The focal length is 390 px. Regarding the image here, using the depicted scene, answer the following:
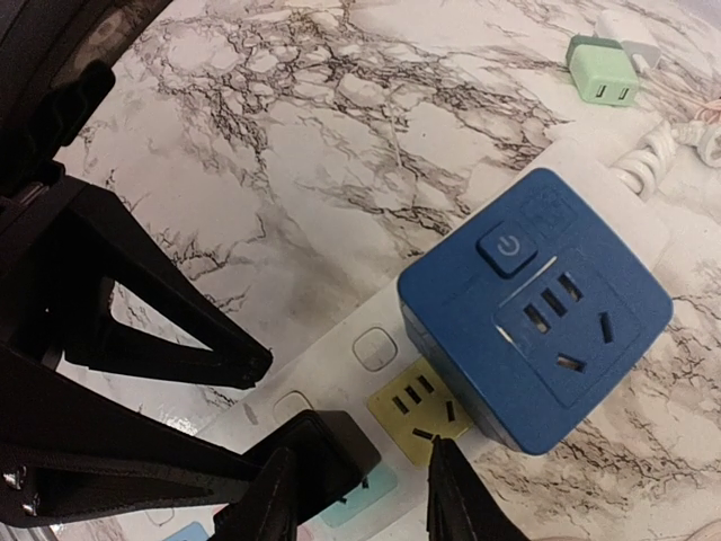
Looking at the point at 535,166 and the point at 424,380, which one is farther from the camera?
the point at 535,166

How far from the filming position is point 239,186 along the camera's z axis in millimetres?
229

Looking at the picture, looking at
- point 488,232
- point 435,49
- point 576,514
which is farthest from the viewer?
point 435,49

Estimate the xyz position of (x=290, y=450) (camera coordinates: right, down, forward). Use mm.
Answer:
(-15, 46, 90)

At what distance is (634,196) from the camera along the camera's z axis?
152 mm

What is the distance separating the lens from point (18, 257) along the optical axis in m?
0.065

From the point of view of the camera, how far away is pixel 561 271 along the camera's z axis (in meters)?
0.090

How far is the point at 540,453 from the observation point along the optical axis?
0.252 ft

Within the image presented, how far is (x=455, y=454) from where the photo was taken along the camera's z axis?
0.277ft

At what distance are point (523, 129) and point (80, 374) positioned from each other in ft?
1.045

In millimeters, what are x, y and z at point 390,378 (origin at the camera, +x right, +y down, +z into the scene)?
(15, 43, 146)

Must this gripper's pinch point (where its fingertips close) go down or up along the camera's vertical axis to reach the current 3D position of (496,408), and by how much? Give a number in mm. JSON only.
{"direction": "up", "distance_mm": 19}

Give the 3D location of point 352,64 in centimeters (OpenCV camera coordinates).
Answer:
(0.0, -14.5, 25.2)

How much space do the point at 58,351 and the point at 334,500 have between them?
0.106m

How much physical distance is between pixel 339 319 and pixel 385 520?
96mm

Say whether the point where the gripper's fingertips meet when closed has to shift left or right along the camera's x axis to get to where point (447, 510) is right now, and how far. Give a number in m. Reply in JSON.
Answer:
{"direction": "right", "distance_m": 0.021}

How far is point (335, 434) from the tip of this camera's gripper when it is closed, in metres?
0.010

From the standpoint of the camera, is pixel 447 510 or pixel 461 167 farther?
pixel 461 167

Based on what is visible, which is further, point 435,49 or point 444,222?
point 435,49

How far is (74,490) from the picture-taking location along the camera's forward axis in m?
0.072

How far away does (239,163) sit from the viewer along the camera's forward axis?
0.236 m

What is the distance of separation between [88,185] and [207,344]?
6.2 centimetres

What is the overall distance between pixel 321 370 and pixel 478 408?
0.231ft

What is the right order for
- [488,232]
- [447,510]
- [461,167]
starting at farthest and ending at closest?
[461,167] → [488,232] → [447,510]

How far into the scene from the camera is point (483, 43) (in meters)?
0.243

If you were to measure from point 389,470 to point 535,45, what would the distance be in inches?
11.45

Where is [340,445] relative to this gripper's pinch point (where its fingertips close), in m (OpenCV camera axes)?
(-0.004, -0.004, 0.003)
